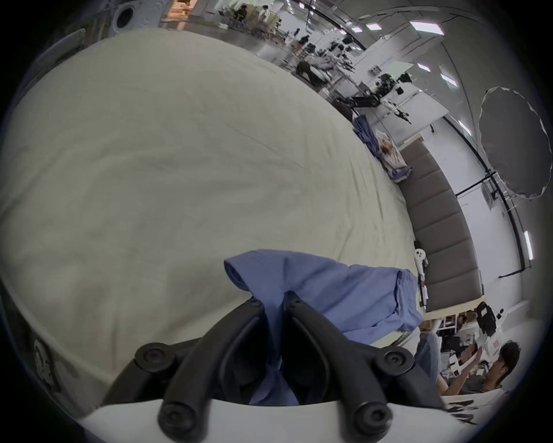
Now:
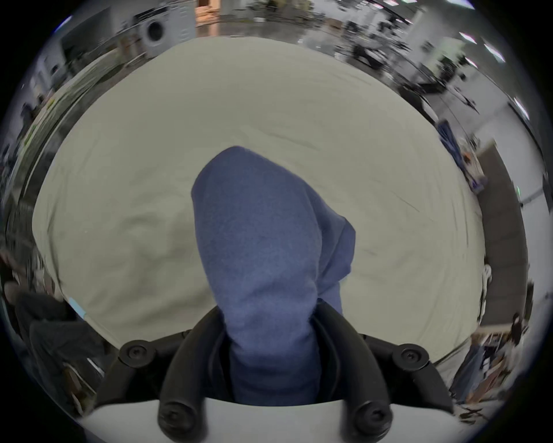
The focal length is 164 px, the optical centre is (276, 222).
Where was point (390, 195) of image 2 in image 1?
[221, 128]
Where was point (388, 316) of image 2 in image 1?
[181, 266]
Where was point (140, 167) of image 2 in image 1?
out of view
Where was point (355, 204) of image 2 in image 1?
[160, 127]
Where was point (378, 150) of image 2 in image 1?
[230, 99]
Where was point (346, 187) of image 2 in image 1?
[159, 116]
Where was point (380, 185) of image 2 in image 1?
[210, 119]
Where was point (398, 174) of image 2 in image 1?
[250, 118]
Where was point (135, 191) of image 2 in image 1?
out of view
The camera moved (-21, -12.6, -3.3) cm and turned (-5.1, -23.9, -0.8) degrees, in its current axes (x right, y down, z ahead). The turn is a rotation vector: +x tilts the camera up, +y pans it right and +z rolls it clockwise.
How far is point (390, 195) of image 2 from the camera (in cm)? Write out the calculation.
In image 1: (221, 128)
Lens distortion: too large to triangulate
Depth ≈ 26.7 cm
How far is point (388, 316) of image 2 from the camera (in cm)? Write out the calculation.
In image 1: (181, 266)
Lens distortion: too large to triangulate
Depth ≈ 19.6 cm
